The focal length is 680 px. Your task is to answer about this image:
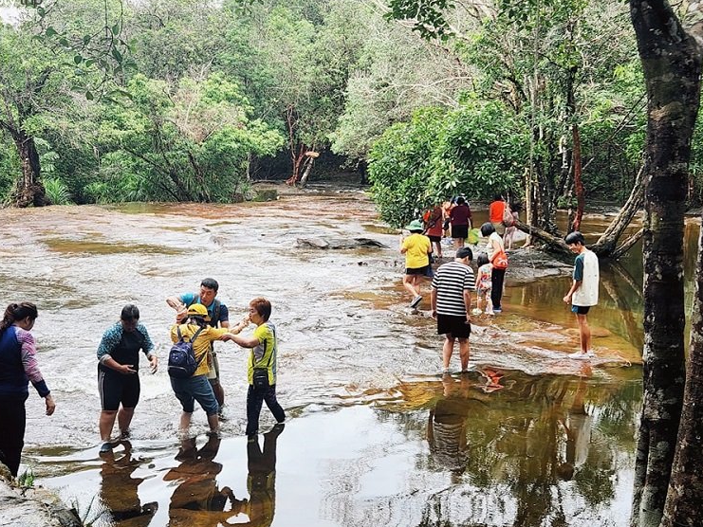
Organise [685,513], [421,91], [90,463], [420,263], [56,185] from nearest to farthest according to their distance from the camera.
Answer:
[685,513]
[90,463]
[420,263]
[421,91]
[56,185]

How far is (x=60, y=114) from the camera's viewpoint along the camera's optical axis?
26.3m

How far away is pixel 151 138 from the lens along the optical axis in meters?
30.4

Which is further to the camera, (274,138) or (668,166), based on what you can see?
(274,138)

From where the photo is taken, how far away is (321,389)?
8.29 meters

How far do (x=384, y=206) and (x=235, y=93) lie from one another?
16618 millimetres

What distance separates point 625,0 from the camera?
729 cm

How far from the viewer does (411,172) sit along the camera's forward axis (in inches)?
680

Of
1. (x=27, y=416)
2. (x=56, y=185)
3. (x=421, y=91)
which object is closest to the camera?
(x=27, y=416)

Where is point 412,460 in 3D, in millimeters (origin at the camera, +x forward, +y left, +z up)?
(6278, -558, -1808)

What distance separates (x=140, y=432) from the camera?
22.6ft

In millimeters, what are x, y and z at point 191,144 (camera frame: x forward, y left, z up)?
(30248, 7126, 5293)

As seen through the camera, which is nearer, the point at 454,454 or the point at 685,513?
the point at 685,513

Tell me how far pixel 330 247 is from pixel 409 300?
267 inches

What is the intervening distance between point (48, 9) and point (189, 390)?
11.6 ft

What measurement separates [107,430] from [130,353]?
32.2 inches

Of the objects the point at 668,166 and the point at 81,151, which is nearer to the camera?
the point at 668,166

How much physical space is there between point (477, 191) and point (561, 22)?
3856 mm

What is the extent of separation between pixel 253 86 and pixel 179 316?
1400 inches

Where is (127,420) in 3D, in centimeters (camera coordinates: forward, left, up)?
(668, 220, -154)

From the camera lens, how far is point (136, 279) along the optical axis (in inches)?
583

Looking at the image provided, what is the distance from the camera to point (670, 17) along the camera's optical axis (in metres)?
4.20

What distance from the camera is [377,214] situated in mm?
28182
